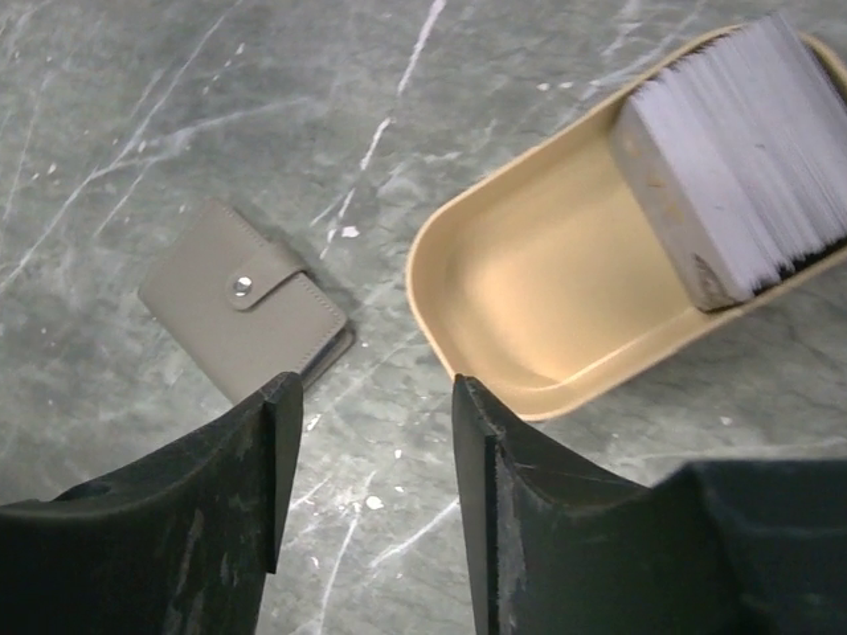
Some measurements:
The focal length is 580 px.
How wide must the gripper open to fit around the card holder seen at x=229, y=291, in cm? Answer in JSON. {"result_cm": 10.9}
Quick one: depth of the card holder seen at x=229, y=291, in cm? Answer in JSON. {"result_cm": 30.0}
